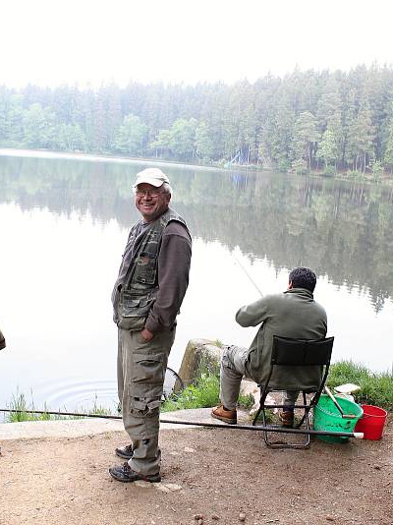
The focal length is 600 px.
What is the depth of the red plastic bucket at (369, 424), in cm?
432.0
